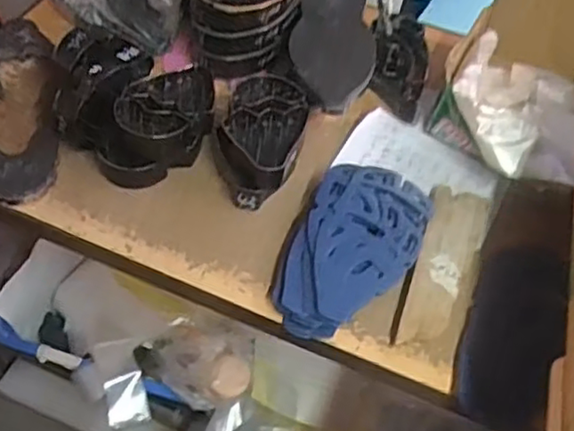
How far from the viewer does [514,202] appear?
0.824 meters

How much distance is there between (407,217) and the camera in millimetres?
771

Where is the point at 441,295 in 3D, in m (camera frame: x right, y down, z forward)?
(0.168, 0.087, 0.732)

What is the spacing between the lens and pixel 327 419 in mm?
1072

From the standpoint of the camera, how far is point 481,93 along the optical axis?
3.071 feet

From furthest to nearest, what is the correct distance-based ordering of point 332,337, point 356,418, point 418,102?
1. point 356,418
2. point 418,102
3. point 332,337

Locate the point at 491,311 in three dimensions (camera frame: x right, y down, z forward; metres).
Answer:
(0.248, 0.116, 0.816)

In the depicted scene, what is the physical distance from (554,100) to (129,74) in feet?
1.834

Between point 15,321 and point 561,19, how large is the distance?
0.966m

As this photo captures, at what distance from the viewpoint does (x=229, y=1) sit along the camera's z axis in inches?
31.92

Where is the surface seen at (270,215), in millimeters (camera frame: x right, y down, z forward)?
(-20, -1, 798)

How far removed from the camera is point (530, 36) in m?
0.999

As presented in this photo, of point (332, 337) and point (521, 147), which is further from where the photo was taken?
point (521, 147)

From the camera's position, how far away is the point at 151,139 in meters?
0.762

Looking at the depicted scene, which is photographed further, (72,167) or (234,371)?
(234,371)

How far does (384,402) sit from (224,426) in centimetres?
28.0

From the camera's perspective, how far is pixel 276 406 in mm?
1040

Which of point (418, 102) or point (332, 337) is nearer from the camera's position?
point (332, 337)

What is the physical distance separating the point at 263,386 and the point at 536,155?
0.518 meters

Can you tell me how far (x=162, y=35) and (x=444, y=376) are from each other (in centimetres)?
59.7

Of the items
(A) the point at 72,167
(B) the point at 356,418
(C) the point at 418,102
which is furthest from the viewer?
(B) the point at 356,418

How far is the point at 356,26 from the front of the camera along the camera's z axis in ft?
2.998

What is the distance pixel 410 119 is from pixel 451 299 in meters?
0.281
